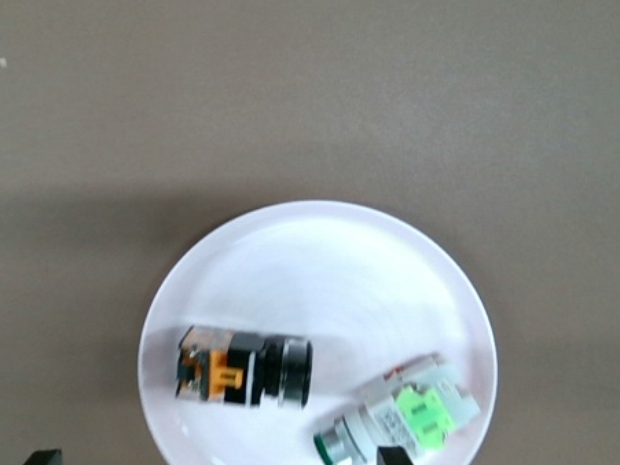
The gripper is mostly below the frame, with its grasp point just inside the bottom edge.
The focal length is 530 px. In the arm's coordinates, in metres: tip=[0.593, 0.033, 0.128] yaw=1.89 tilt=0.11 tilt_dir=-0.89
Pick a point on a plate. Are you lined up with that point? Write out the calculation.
Plate: at (341, 275)
Going straight down, the gripper lands at: (251, 356)
Offset right in the image ~ 0.045 m
Offset up in the image ~ 0.035 m
Image right, in the arm's axes = (cos(yaw), sin(yaw)) = (cos(1.89), sin(1.89)) = (-0.314, 0.949)
Image up, in the arm's axes = (-sin(yaw), cos(yaw)) = (-0.949, -0.314)
Move = offset right * image right + offset up * image up = 0.045 * (-0.314, 0.949) + 0.035 * (-0.949, -0.314) = (-0.047, 0.032) m
New position = tip + move = (0.593, 0.033) + (-0.047, 0.032) = (0.546, 0.065) m
Distance to move = sqrt((-0.047)**2 + 0.032**2) = 0.057 m
Lined up (within 0.02 m)? 0.057 >= 0.02, so no
